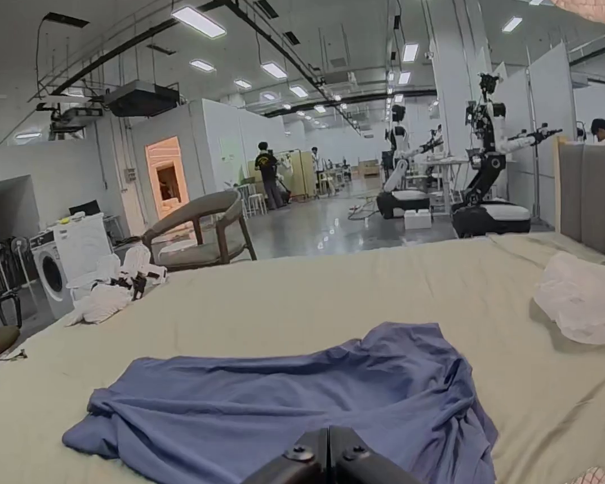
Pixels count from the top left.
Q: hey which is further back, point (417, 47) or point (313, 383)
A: point (417, 47)
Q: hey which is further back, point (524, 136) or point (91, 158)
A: point (91, 158)
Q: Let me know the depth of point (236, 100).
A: 25.7 ft
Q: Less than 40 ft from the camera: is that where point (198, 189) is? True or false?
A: true
